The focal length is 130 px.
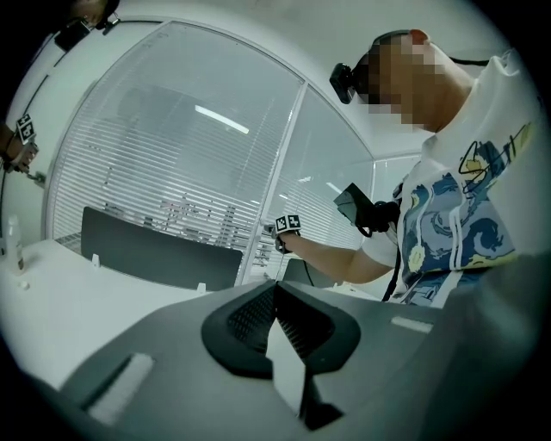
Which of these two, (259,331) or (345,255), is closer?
(259,331)

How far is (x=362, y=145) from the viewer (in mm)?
1210

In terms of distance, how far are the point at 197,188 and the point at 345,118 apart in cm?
139.7

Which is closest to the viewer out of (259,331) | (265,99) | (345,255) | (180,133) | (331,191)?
(259,331)

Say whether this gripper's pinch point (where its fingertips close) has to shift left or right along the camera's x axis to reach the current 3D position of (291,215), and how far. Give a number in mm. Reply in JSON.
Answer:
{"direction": "right", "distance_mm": 53}

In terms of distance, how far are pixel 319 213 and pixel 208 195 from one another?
74.4 centimetres

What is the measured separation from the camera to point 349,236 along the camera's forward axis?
1.171 meters

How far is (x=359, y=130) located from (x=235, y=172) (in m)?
1.429

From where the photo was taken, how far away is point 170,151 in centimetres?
44.6

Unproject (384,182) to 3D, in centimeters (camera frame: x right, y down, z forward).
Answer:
(125.9, -41.0, 122.0)

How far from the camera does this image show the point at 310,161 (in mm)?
852

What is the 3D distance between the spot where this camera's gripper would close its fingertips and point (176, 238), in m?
0.569

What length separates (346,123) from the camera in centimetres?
103.7

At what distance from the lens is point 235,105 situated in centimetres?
56.5

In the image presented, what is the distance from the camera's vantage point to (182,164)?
0.485 m

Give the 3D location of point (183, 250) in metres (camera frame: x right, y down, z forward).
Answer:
(-0.403, 0.144, 0.494)

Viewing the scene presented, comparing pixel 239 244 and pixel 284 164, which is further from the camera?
pixel 284 164

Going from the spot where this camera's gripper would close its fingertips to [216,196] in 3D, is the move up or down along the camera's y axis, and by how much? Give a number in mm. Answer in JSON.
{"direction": "up", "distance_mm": 152}

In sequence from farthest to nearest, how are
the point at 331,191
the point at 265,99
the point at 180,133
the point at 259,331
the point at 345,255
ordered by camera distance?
the point at 331,191 > the point at 265,99 > the point at 180,133 > the point at 345,255 > the point at 259,331

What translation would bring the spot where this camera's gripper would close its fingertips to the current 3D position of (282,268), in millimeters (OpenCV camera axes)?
(38, 266, 675)

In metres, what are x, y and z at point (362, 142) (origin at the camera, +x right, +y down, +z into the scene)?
(0.989, -0.859, 1.204)

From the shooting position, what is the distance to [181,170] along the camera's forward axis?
1.599 feet

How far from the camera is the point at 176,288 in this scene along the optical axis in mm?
470

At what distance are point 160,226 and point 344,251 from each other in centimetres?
73.7

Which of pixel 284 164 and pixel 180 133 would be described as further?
pixel 284 164

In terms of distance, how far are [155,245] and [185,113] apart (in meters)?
0.620

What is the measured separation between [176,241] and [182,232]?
0.162 feet
